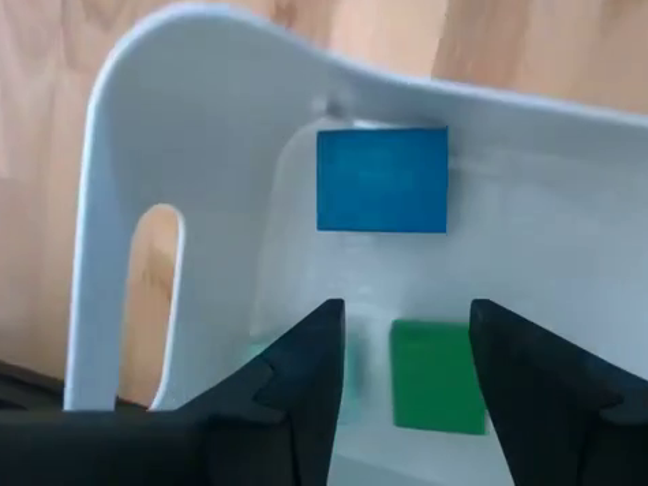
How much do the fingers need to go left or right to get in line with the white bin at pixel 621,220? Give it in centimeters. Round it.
7 cm to the right

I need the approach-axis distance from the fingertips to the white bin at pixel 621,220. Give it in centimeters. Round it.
4 cm

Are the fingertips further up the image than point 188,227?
No

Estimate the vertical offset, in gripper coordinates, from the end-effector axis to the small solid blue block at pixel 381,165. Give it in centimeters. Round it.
3 cm up

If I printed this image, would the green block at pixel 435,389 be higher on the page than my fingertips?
No

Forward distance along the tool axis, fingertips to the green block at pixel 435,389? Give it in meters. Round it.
0.02 m

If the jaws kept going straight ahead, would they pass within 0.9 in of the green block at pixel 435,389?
No

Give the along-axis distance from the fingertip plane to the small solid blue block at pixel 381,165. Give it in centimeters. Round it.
3 cm

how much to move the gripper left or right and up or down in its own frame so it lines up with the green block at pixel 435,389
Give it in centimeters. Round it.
1 cm to the right / 4 cm down

